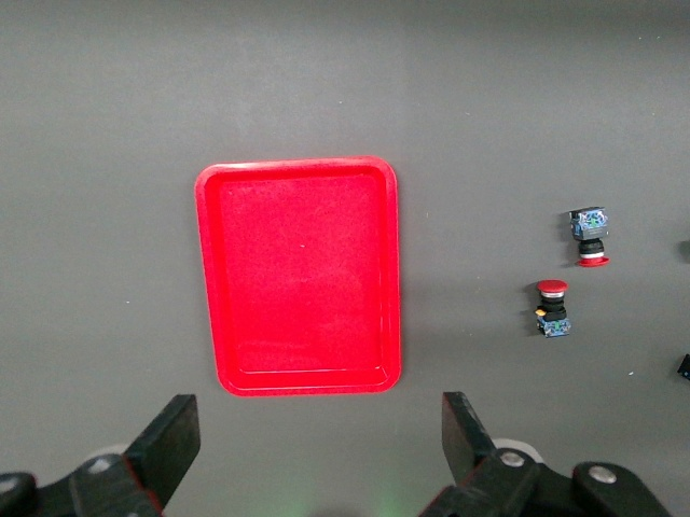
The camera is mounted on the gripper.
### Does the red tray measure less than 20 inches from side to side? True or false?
True.

